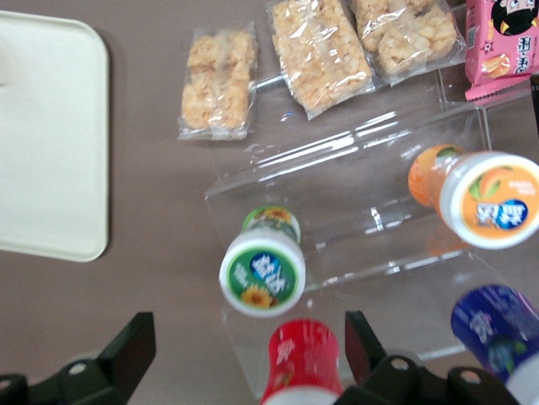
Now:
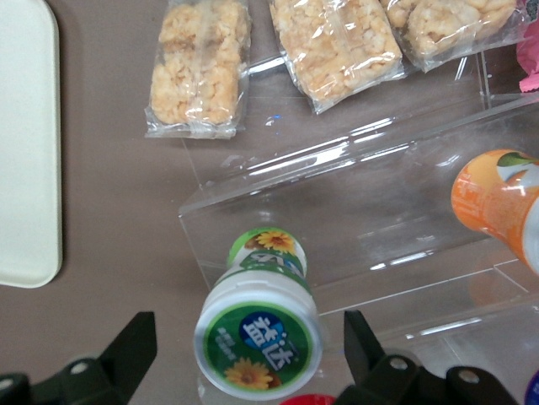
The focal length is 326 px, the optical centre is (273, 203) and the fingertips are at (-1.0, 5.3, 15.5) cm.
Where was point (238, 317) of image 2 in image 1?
[249, 256]
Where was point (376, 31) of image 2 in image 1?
[352, 56]
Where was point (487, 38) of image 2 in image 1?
[437, 60]
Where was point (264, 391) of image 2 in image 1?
[267, 309]
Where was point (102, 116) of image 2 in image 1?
[142, 124]
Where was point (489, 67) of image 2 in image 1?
[450, 78]
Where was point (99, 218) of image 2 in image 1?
[139, 205]
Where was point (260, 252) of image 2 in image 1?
[265, 220]
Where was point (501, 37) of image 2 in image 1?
[448, 59]
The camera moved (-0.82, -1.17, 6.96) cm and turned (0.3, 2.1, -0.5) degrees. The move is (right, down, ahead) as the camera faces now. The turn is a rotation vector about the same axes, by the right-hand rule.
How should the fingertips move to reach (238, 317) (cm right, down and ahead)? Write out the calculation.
Same point in image 1: (249, 256)
Lens distortion: small
Corrected for the turn = (249, 256) rotated by (-0.3, -2.1, 0.5) degrees = (236, 258)
Parallax in y = 258 - 317 = -59 px
Pixels from centre = 258 - 203 = 55 px
Depth = (focal length × move down - pixels from centre × move ahead) / parallax = (326 × (-1.17) - 55 × 6.96) / (-59) = (-381.42 - 382.8) / (-59) = -764.22 / (-59) = 13.0 cm
Right of the camera = (x - centre x) × depth / focal length = (238 - 273) × 13.0 / 326 = -1.4 cm
Down from the camera = (y - centre y) × depth / focal length = (317 - 203) × 13.0 / 326 = 4.5 cm
Offset = (right, down, depth) - fingertips = (-1.4, 4.5, 13.0) - (-1.0, 5.3, 15.5) = (-0.4, -0.8, -2.5) cm
Between the fingers? maybe
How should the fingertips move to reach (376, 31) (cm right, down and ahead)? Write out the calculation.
Same point in image 1: (352, 56)
Lens distortion: small
Corrected for the turn = (352, 56) rotated by (-0.3, -2.1, 0.5) degrees = (341, 60)
Parallax in x = 341 - 376 = -35 px
Pixels from centre = 341 - 273 = 68 px
Depth = (focal length × move right - pixels from centre × move ahead) / parallax = (326 × (-0.82) - 68 × 6.96) / (-35) = (-267.32 - 473.28) / (-35) = -740.6 / (-35) = 21.2 cm
Right of the camera ≈ 6.8 cm
Down from the camera ≈ -11.3 cm
Offset = (right, down, depth) - fingertips = (6.8, -11.3, 21.2) - (-1.0, 5.3, 15.5) = (7.8, -16.6, 5.7) cm
Between the fingers? no
